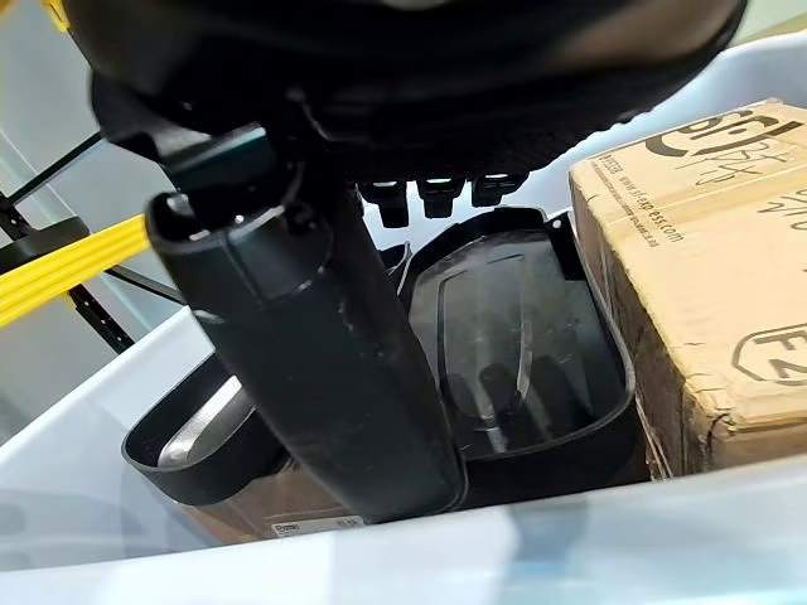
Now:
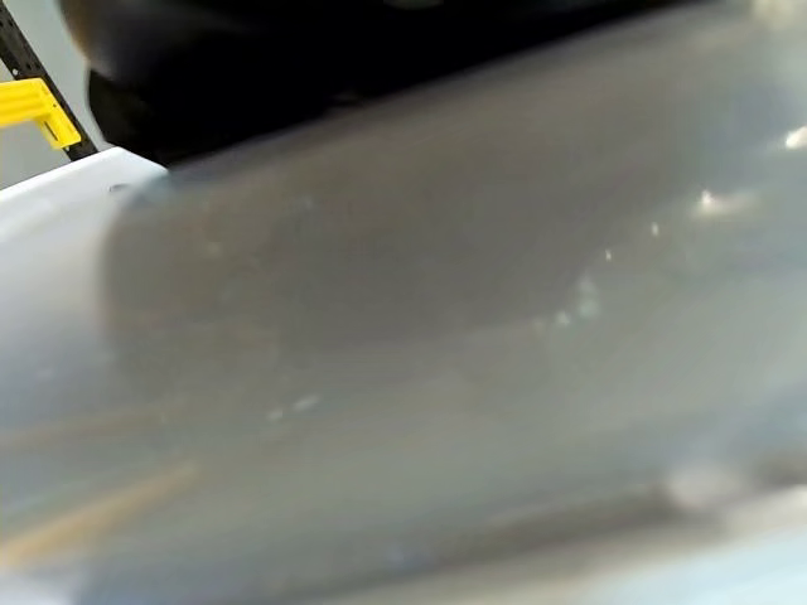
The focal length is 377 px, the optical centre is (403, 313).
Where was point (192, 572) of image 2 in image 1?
out of view
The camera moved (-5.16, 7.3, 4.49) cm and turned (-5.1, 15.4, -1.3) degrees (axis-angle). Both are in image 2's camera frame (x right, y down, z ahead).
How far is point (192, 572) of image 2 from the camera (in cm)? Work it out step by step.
Same point in image 1: out of view, so can't triangulate
Depth by eye ~ 12.5 cm
